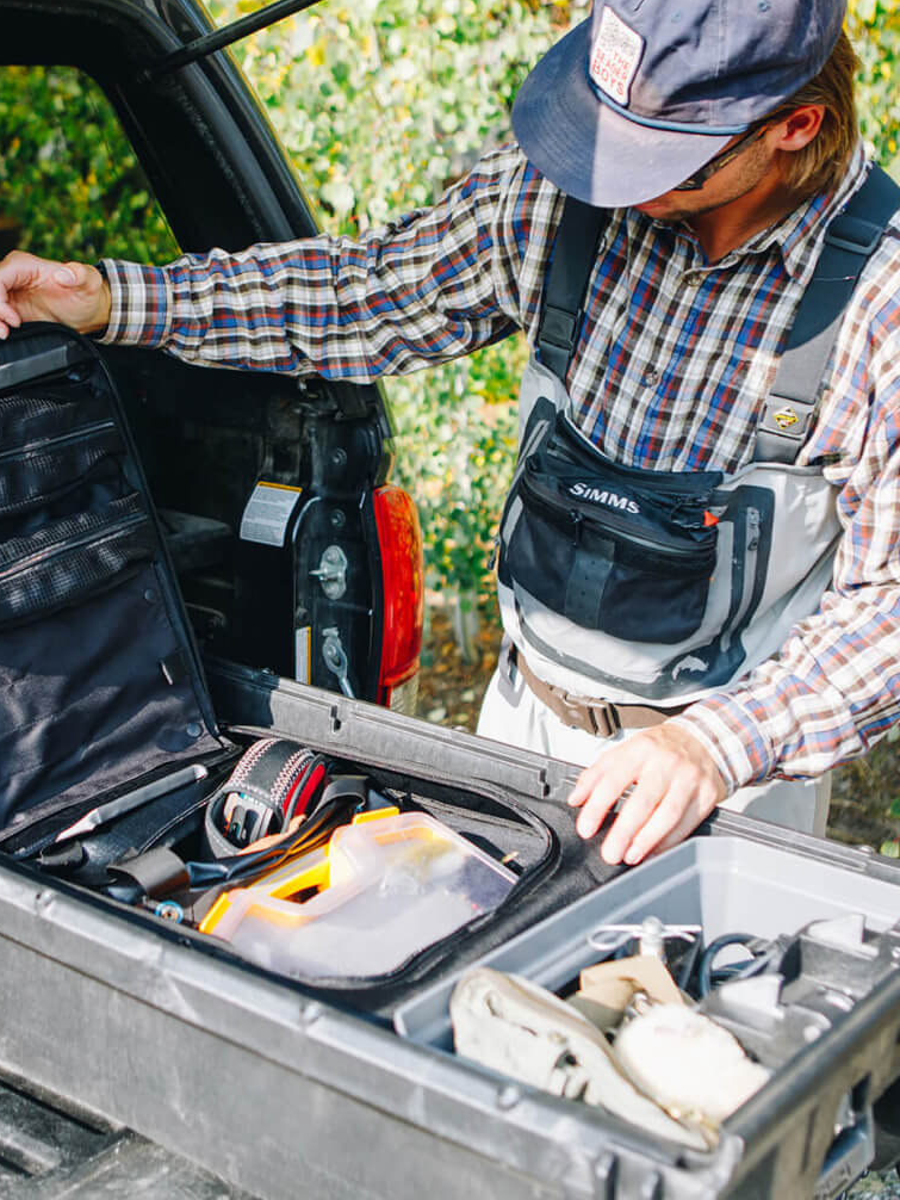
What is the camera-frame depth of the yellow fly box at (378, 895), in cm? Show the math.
Edge pixels: (200, 929), (516, 875)
Real span parallel to the image plane ≈ 36.8 cm
Span in pixels = √((516 - 200)² + (929 - 875)²) = 321 px
Focal length ≈ 1430 px
Distance = focal length × real span / span in pixels = 1430 × 36.8 / 321 = 163.9 cm
